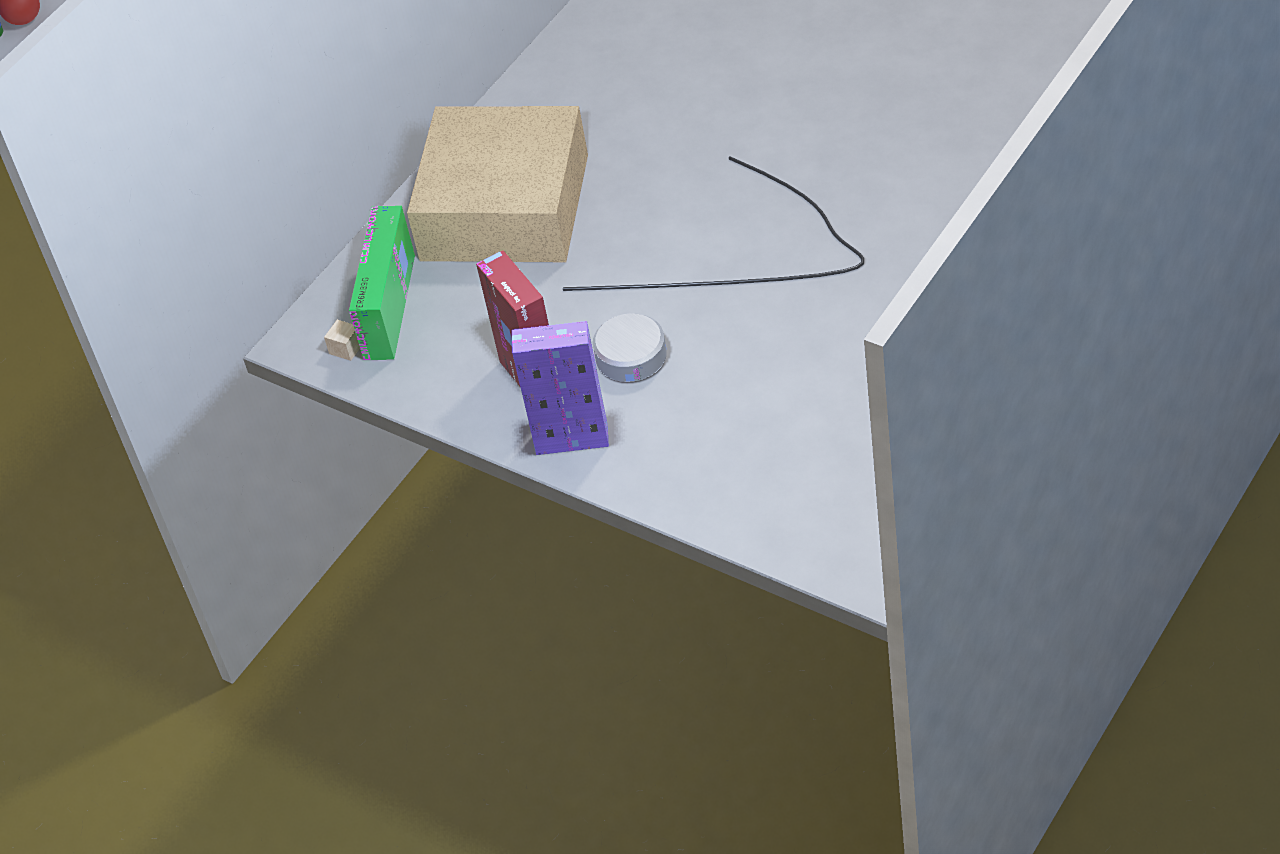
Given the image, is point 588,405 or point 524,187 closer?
point 588,405

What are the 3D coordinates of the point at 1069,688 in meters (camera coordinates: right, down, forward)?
(0.568, 0.346, 3.333)

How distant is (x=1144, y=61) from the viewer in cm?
270.0

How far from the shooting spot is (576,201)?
3.162m

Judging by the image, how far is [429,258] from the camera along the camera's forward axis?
3.134 meters

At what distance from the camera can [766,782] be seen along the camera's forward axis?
3.595 m

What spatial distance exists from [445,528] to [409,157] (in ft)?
1.989

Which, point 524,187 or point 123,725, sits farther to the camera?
point 123,725

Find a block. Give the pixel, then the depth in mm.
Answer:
(342,340), 3023 mm

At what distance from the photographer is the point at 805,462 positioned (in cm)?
285.2

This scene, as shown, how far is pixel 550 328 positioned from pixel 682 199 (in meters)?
0.432

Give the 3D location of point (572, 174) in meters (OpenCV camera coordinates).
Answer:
(-0.084, -0.314, 3.134)

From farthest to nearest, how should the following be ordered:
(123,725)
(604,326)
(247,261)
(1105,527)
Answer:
(123,725) > (247,261) > (1105,527) > (604,326)

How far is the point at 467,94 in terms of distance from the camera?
12.550 ft

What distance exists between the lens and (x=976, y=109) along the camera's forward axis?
3.199m

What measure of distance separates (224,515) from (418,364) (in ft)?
2.427

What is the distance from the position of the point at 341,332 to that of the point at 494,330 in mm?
202

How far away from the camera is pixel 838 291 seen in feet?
9.909
